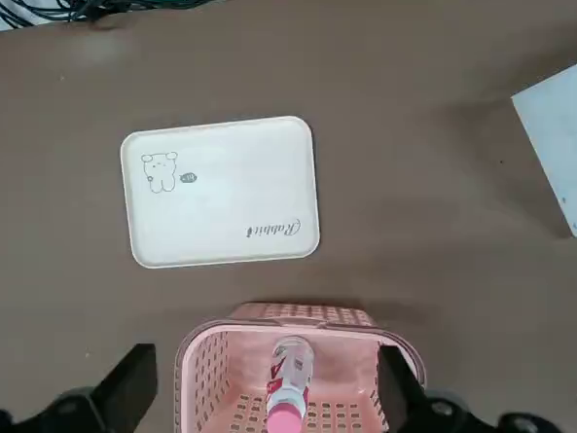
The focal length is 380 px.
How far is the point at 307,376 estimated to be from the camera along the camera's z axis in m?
0.504

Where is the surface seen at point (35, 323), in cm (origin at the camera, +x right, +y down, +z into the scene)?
(-44.0, 18.6, 64.6)

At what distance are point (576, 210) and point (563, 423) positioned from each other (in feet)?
1.133

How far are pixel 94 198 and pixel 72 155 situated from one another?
0.262 ft

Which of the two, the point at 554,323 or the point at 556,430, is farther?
the point at 554,323

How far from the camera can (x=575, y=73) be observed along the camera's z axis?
439mm

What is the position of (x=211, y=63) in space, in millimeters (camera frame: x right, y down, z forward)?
(-122, -241, 603)

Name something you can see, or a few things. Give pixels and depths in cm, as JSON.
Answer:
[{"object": "basket", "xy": [210, 397], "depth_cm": 53.4}]

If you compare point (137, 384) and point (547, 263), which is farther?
point (547, 263)

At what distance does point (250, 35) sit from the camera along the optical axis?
1.956 feet

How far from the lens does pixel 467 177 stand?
584 mm

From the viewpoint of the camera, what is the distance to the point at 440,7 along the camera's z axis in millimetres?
574

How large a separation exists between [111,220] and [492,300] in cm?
63.3

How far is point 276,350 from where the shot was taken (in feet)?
1.880

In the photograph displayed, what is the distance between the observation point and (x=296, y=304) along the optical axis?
0.610 meters

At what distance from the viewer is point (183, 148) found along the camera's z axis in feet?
2.007

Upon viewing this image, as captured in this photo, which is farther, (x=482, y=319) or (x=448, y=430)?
(x=482, y=319)

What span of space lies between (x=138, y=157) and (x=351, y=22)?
0.397 metres
